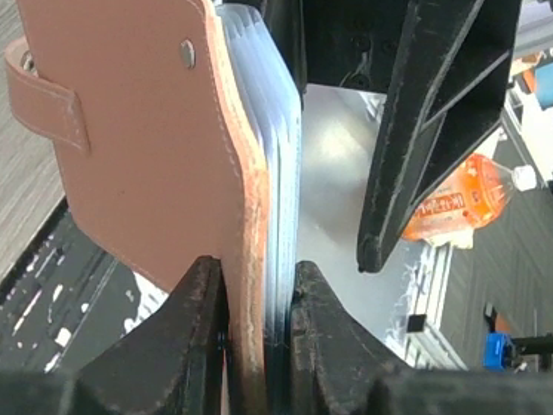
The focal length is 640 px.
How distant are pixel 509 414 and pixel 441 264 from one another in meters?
1.036

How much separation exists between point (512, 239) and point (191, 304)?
4130 millimetres

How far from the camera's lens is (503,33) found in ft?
0.591

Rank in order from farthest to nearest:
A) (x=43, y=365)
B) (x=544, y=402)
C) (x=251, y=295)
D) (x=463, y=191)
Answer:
(x=463, y=191) > (x=43, y=365) > (x=251, y=295) > (x=544, y=402)

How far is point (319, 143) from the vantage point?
0.831 metres

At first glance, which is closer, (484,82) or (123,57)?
(123,57)

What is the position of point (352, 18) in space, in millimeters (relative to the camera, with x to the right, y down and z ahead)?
(24, -60, 201)

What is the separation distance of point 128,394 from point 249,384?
8.1cm

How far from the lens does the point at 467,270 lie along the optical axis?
331.8cm

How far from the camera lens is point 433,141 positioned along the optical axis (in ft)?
0.609

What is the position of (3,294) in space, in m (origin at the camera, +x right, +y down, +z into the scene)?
(-0.196, 0.062, 0.455)

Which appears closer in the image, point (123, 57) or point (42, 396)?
point (42, 396)

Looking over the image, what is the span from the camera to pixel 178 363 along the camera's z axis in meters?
0.082

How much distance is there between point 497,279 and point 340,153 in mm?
3021

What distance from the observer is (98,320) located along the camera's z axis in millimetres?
509

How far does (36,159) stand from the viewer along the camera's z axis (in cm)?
49.6

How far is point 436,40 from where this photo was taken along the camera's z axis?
155mm

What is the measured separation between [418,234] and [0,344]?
618 millimetres

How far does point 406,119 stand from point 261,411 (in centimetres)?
7.7

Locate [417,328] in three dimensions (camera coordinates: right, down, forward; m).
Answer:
(0.195, 0.167, 0.900)

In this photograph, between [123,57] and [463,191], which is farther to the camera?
[463,191]

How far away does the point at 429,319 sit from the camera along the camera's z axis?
917mm

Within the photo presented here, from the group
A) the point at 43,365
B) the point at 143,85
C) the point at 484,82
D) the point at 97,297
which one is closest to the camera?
the point at 143,85
